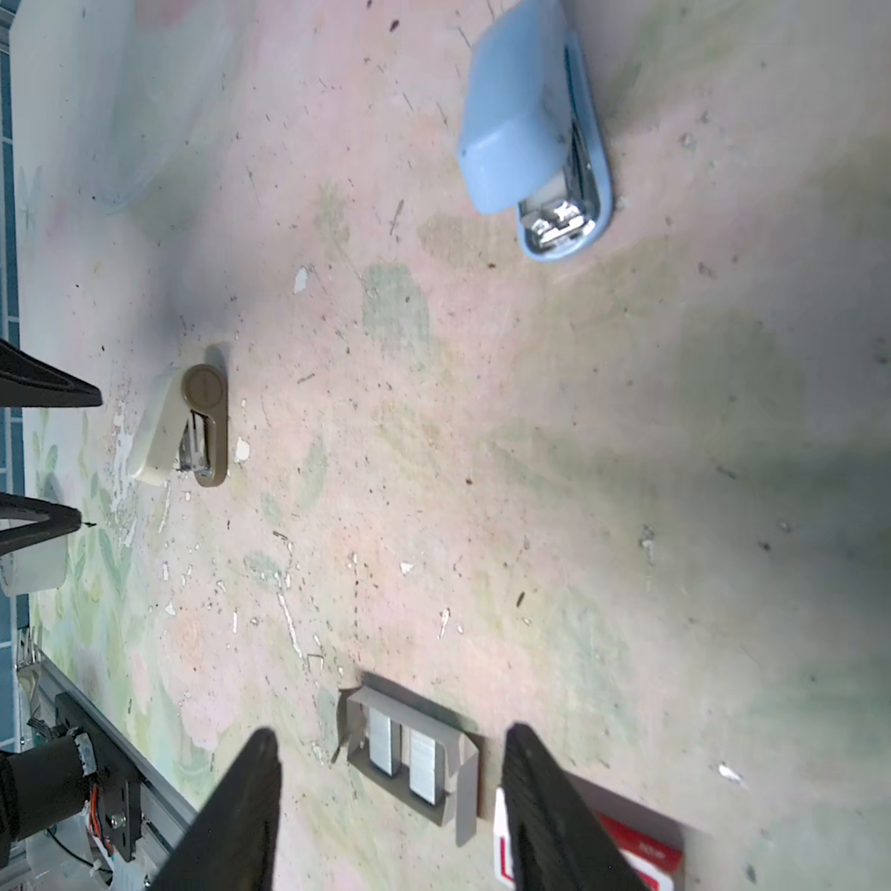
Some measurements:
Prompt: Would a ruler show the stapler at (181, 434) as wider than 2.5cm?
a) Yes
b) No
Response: a) Yes

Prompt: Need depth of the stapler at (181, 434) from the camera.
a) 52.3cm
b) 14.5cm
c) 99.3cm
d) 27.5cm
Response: d) 27.5cm

